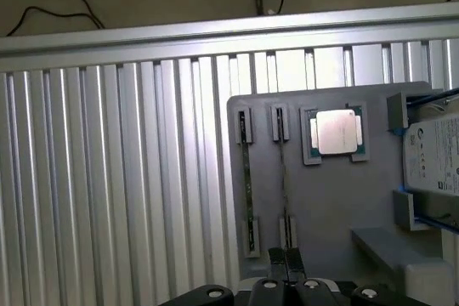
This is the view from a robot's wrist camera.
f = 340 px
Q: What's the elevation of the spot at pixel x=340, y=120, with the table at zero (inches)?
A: Its height is 0.8 in.
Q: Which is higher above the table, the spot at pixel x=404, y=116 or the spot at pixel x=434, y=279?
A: The spot at pixel x=434, y=279 is higher.
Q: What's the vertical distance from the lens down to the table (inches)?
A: It's 13.6 in up.
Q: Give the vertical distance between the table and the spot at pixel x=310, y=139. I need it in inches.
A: It's 0.7 in up.
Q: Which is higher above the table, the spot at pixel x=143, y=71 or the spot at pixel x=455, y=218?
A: The spot at pixel x=455, y=218 is higher.
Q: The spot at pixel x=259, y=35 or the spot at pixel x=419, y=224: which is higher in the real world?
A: It's the spot at pixel x=419, y=224.
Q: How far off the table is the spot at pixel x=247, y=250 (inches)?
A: It's 0.9 in up.
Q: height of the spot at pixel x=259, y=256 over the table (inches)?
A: Its height is 1.0 in.
